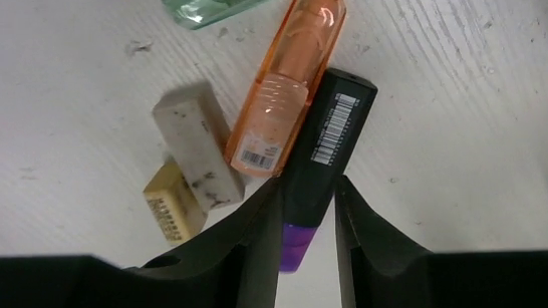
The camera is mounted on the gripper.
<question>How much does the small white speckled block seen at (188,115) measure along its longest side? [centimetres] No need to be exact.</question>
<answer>6cm</answer>
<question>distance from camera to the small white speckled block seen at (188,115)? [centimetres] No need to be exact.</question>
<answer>16cm</answer>
